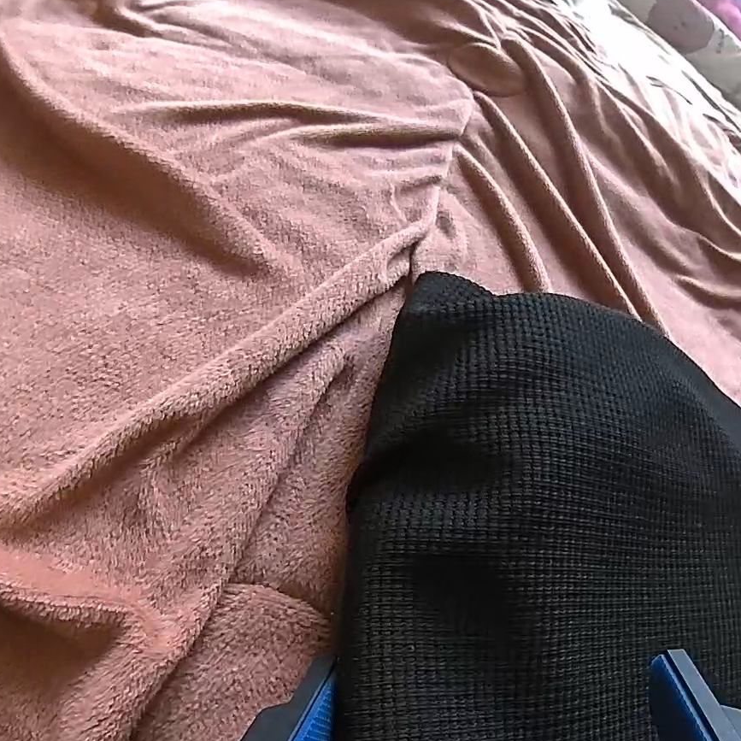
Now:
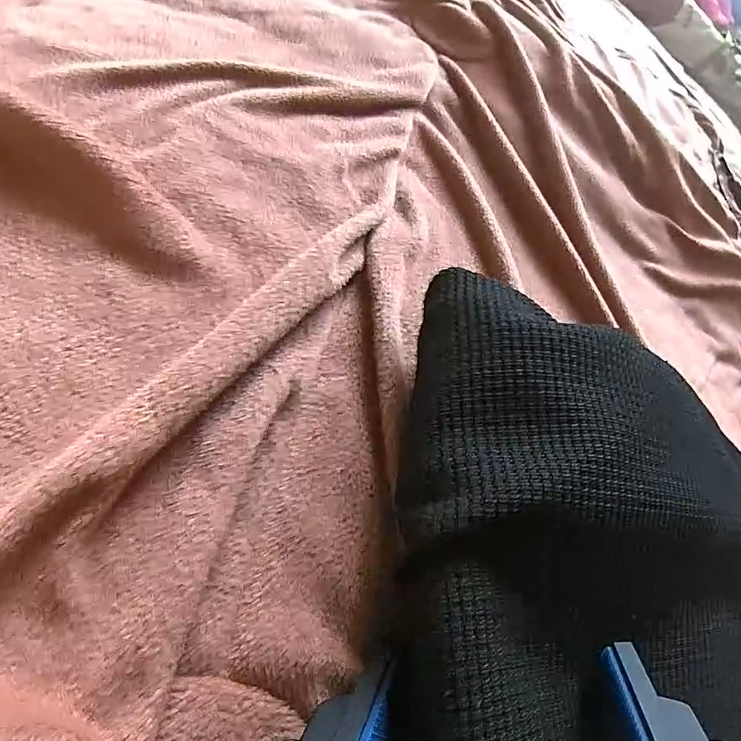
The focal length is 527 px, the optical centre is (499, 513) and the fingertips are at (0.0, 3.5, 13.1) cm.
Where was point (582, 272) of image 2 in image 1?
[612, 282]
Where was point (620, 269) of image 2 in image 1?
[651, 280]
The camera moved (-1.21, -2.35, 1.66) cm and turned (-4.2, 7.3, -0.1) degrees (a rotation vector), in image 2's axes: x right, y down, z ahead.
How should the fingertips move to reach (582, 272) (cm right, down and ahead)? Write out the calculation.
In image 1: (612, 282)
Lens distortion: too large to triangulate
Estimated depth ≈ 21.7 cm
Right of the camera ≈ 3.7 cm
Down from the camera ≈ -10.9 cm
From the fingertips = (right, down, depth) − fingertips = (3.7, -10.9, 21.7) − (0.0, 3.5, 13.1) = (3.7, -14.4, 8.6) cm
If I closed now, would that point be between the fingertips? no
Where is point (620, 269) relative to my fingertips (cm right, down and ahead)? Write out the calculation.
In image 1: (651, 280)
Lens distortion: too large to triangulate
Estimated depth ≈ 26.8 cm
Right of the camera ≈ 6.8 cm
Down from the camera ≈ -13.7 cm
From the fingertips = (right, down, depth) − fingertips = (6.8, -13.7, 26.8) − (0.0, 3.5, 13.1) = (6.8, -17.2, 13.7) cm
If I closed now, would that point be between the fingertips? no
